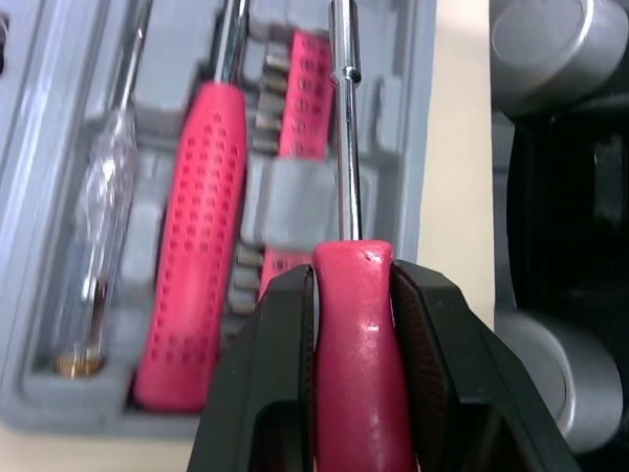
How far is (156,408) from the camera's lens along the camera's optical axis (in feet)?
0.387

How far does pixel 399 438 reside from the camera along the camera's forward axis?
2.82 inches

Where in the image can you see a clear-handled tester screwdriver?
(101, 235)

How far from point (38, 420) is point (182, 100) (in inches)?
3.94

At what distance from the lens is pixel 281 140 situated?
0.452 ft

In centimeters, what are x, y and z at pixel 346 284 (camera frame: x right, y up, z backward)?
(0.7, -1.0, -8.5)

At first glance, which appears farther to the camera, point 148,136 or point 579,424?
point 579,424

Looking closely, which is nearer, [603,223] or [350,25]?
[350,25]

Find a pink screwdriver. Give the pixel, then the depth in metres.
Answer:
(192, 251), 0.125 metres

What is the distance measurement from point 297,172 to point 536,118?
249 millimetres

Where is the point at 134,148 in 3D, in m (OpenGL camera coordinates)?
(-0.057, 0.028, -0.130)

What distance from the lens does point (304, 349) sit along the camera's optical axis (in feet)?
0.215

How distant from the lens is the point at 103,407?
0.370 feet

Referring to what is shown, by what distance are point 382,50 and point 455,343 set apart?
0.424 ft

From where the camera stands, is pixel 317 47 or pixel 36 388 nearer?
pixel 36 388

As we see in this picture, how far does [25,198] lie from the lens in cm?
11.4

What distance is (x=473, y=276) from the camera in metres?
0.173

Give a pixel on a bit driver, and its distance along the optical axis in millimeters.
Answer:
(353, 356), 77 millimeters

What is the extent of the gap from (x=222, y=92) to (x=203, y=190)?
3.4 cm

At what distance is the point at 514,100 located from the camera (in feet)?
0.969
